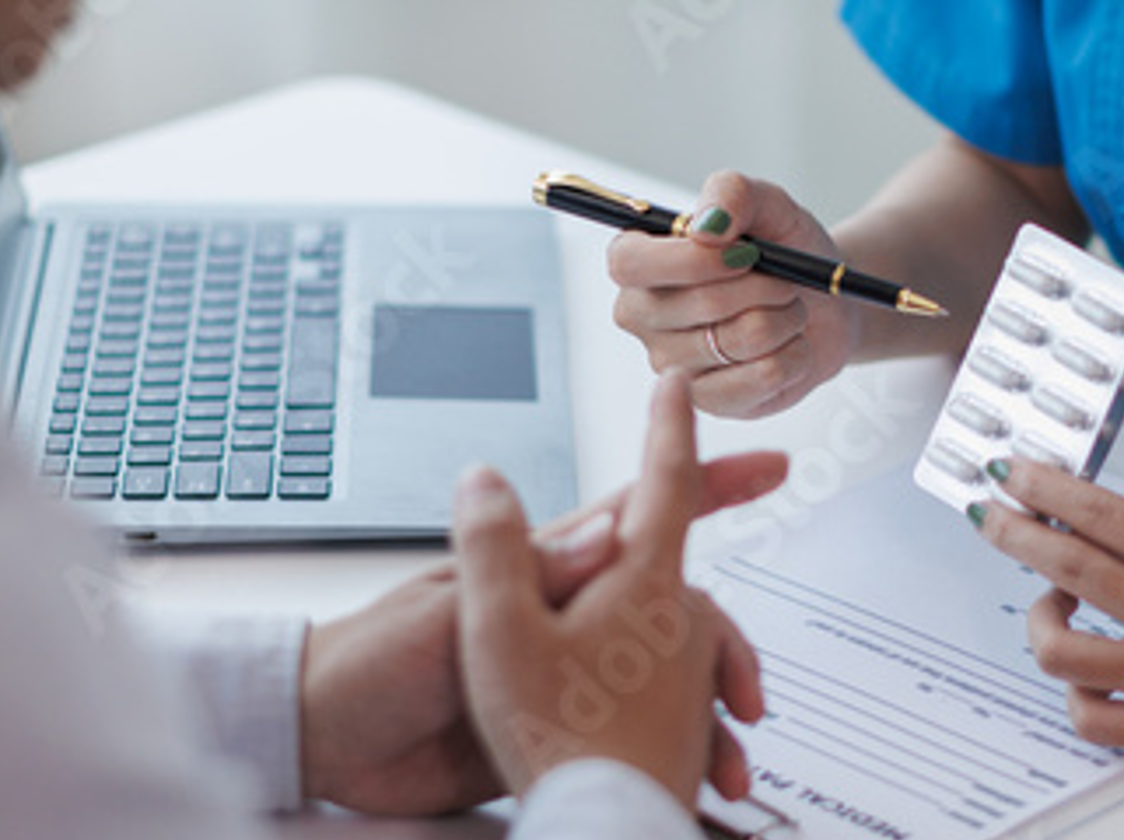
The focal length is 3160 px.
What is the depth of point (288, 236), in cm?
117.2
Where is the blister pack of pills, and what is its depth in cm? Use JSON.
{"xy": [1045, 369], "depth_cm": 94.3}
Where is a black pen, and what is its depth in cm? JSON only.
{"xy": [768, 253], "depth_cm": 102.6}
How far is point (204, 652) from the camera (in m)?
0.88
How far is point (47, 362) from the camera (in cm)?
108.1
